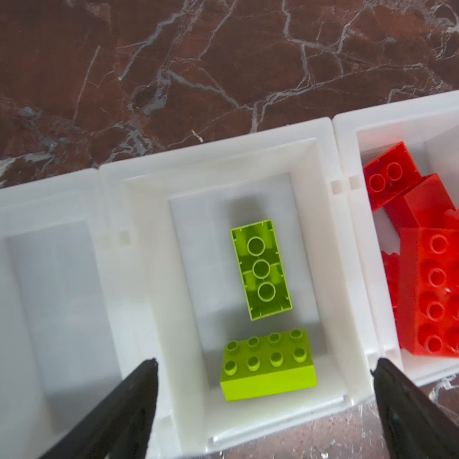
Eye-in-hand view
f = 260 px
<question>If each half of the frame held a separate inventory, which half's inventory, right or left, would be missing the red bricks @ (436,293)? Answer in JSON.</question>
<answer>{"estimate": "left"}</answer>
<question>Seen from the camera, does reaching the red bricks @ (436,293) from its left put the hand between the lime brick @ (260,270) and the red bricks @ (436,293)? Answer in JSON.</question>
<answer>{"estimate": "yes"}</answer>
